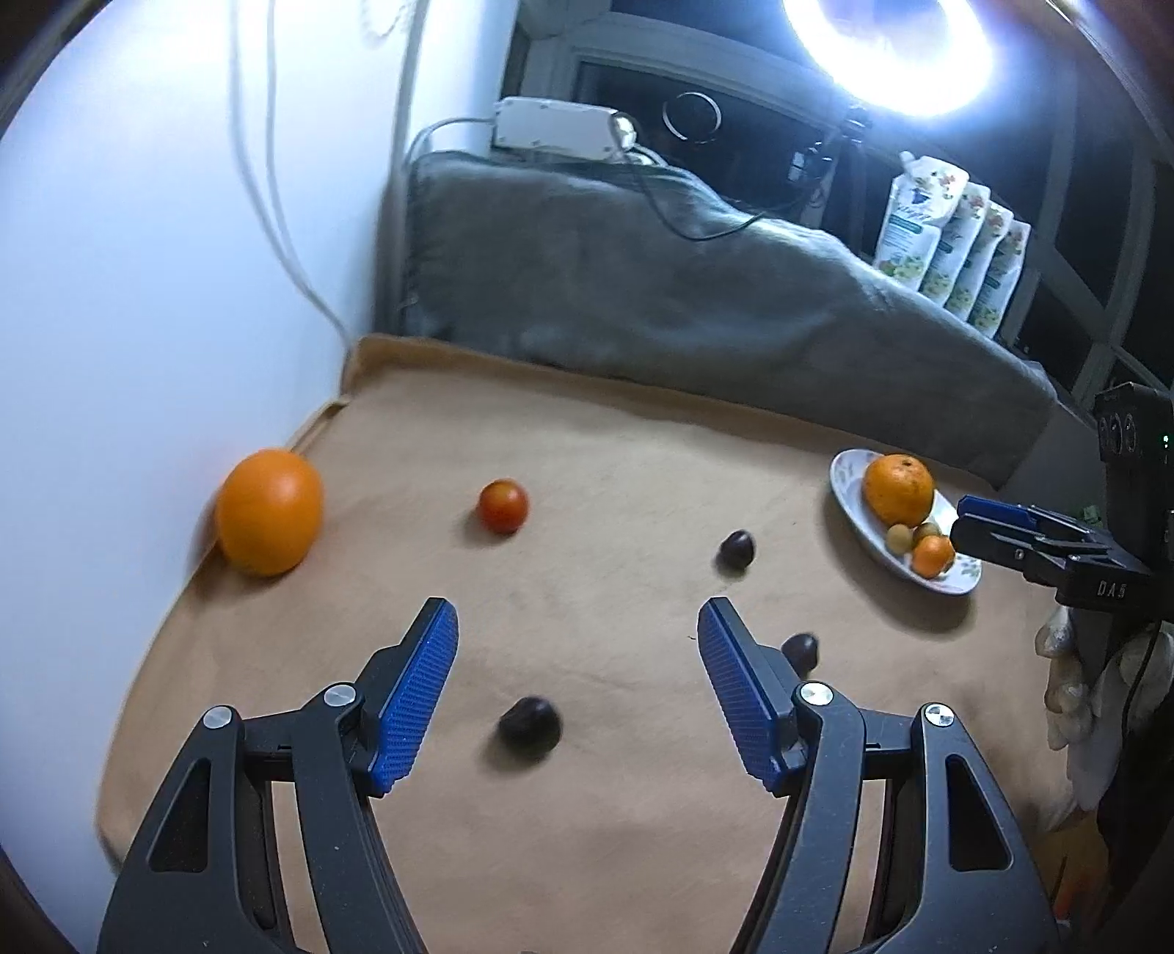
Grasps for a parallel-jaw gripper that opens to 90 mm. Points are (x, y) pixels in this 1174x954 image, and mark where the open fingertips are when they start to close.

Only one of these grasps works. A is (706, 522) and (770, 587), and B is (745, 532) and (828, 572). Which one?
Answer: A

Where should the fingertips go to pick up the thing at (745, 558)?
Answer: [[688, 532], [781, 573]]

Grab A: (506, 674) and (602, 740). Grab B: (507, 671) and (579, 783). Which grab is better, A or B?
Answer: B

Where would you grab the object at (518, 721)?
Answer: [[476, 716], [584, 745]]

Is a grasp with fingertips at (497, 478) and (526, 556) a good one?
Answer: Yes

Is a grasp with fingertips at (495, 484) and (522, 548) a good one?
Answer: Yes

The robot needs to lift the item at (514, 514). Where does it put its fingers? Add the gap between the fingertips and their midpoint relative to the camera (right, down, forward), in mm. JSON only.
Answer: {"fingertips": [[461, 511], [545, 518]], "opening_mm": 52, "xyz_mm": [-46, 16, 274]}

